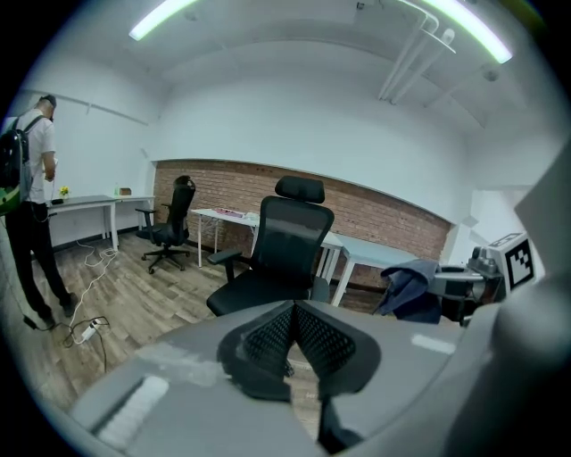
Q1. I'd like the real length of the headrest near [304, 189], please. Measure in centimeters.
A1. 33.9

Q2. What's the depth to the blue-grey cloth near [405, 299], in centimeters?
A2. 14.6

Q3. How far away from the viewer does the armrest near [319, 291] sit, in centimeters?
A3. 59.9

